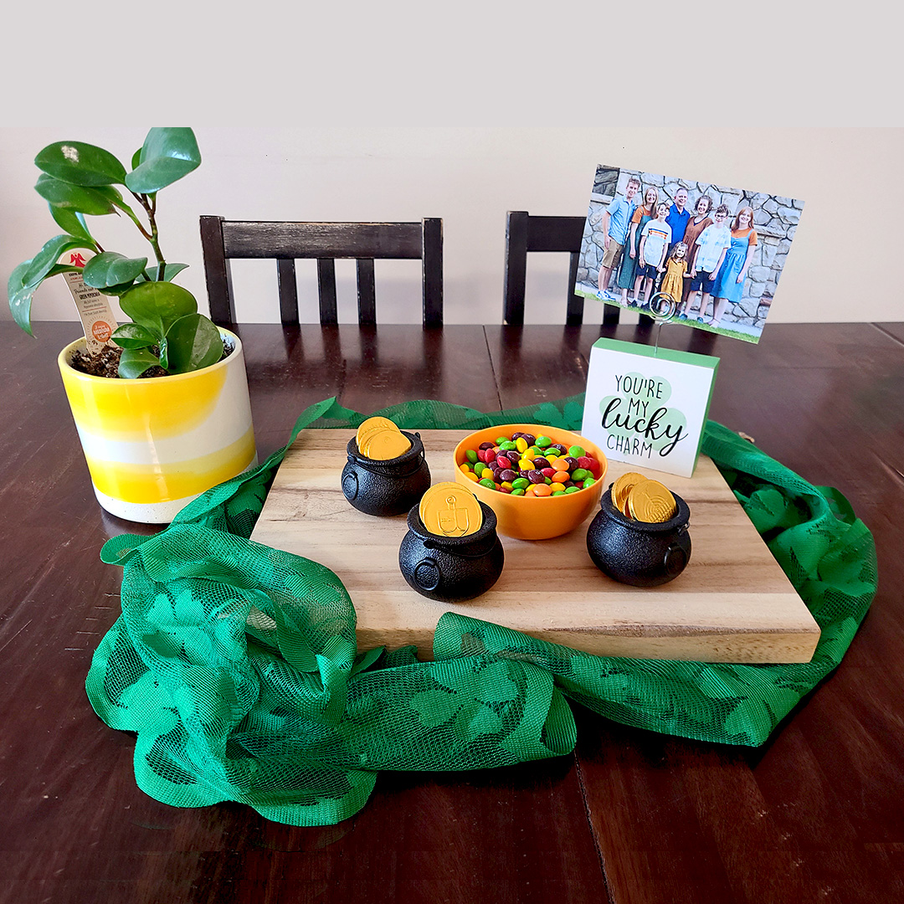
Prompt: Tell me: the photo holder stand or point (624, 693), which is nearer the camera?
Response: Of the photo holder stand and point (624, 693), the camera is closer to point (624, 693).

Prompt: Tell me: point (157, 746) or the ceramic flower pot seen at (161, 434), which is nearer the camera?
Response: Of point (157, 746) and the ceramic flower pot seen at (161, 434), the camera is closer to point (157, 746).

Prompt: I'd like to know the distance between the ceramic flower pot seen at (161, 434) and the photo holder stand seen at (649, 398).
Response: A straight line from the ceramic flower pot seen at (161, 434) to the photo holder stand seen at (649, 398) would be 35.6 centimetres long.

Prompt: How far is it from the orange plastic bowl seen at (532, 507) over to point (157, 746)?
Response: The distance from the orange plastic bowl seen at (532, 507) to point (157, 746) is 27.2 centimetres.

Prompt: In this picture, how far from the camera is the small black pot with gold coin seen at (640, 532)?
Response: In camera coordinates, the small black pot with gold coin seen at (640, 532) has a depth of 64.6 centimetres.

